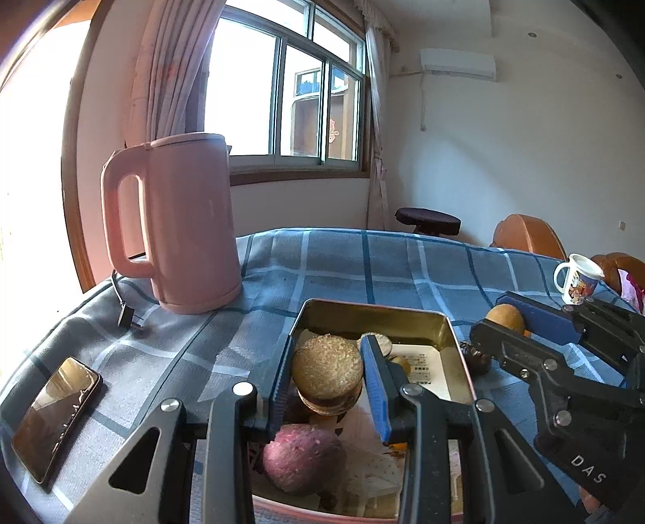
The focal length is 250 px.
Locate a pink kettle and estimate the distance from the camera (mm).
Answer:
[186, 226], 258 mm

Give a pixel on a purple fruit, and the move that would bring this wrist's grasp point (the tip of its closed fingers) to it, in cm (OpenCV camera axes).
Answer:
(302, 460), offset (-1.1, 5.8, -2.9)

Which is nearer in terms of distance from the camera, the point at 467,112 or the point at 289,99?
the point at 289,99

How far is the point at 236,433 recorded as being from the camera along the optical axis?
5.6 centimetres

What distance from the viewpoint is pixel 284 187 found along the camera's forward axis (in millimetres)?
1407

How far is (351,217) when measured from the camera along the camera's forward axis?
7.344 feet

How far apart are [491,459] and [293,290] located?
31.7 centimetres

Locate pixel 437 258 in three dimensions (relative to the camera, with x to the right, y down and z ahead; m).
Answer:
(0.200, -0.034, 0.409)

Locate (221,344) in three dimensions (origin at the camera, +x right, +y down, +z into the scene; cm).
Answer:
(-10.9, 7.1, 24.1)

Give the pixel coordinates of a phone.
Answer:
[57, 415]

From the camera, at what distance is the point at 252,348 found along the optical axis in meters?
0.24

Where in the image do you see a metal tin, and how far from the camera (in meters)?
[440,319], 0.232 meters

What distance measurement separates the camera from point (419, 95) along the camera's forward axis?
6.323 feet

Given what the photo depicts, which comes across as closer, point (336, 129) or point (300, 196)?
point (300, 196)

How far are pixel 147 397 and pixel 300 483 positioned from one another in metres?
0.16

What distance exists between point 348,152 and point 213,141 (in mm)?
2183

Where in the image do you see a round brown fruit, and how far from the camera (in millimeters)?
(327,373), 104 millimeters

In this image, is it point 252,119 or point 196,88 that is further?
point 252,119

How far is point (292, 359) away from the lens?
110 millimetres

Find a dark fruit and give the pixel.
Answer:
(476,357)

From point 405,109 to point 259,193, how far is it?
197.5 cm

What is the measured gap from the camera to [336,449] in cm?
11.2

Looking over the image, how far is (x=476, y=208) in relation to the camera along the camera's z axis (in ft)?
6.88
